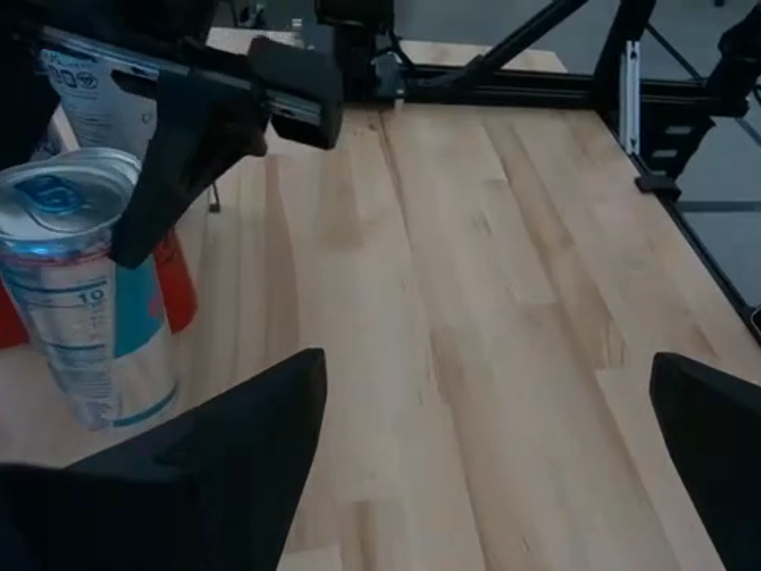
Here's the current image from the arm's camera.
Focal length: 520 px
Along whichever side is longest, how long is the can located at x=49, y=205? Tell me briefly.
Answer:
Looks like 13.1 centimeters.
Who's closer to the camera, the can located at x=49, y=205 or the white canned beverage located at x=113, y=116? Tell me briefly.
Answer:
The can, I think.
